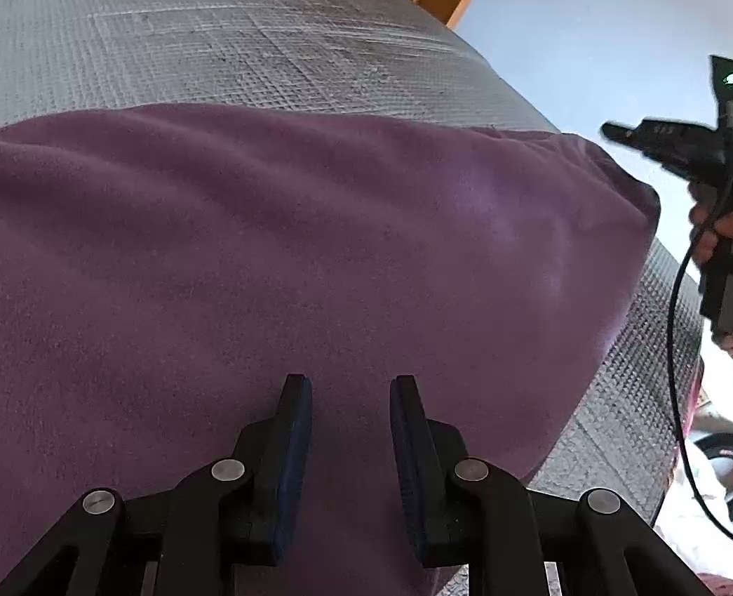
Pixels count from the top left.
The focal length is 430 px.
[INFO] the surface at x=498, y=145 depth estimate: 9.4 inches
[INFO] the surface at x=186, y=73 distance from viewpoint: 7.9 inches
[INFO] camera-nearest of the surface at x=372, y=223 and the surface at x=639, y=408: the surface at x=372, y=223
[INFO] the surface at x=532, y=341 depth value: 7.2 inches
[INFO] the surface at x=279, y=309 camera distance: 5.2 inches
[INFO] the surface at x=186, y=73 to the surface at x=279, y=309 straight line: 6.4 inches
